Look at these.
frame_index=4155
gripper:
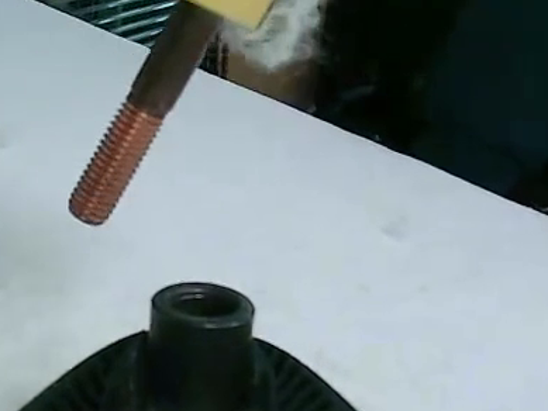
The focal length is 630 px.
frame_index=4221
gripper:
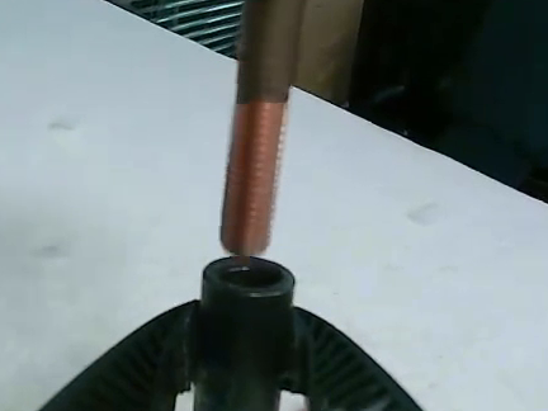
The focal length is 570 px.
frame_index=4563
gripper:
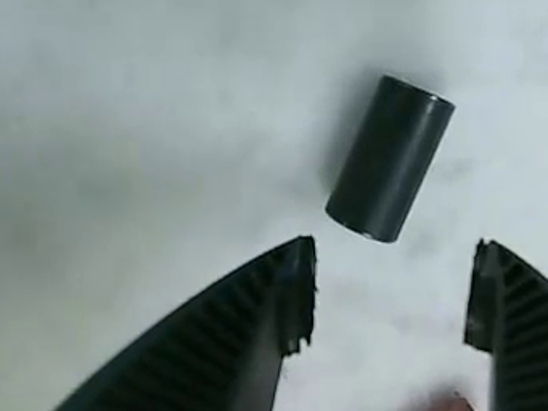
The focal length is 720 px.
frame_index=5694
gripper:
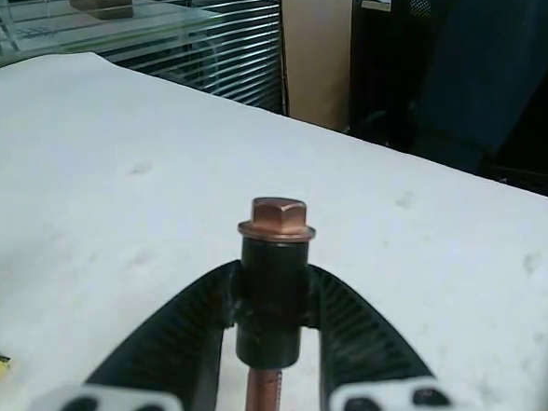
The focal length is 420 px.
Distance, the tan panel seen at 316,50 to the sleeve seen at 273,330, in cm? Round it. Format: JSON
{"answer_cm": 132}
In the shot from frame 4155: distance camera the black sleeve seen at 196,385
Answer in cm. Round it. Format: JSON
{"answer_cm": 12}
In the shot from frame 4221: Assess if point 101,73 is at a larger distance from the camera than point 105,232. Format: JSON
{"answer": true}
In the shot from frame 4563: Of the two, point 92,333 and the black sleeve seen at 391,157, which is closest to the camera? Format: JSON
{"answer": "black sleeve seen at 391,157"}
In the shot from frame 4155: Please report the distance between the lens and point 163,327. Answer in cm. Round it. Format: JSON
{"answer_cm": 12}
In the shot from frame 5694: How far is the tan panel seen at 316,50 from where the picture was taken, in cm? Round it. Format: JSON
{"answer_cm": 132}
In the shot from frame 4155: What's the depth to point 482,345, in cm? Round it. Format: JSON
{"answer_cm": 33}
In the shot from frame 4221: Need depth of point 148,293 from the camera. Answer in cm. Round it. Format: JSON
{"answer_cm": 28}
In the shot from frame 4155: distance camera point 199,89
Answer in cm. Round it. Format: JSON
{"answer_cm": 53}
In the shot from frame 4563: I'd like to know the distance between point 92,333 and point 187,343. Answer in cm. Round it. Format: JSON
{"answer_cm": 8}
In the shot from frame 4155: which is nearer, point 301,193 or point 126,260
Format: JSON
{"answer": "point 126,260"}
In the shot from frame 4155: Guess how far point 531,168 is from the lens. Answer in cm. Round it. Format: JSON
{"answer_cm": 50}
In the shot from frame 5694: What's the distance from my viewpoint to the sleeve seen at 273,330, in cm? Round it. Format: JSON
{"answer_cm": 12}
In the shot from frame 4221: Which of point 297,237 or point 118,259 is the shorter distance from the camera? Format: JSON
{"answer": "point 118,259"}
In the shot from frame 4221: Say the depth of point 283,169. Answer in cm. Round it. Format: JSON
{"answer_cm": 41}
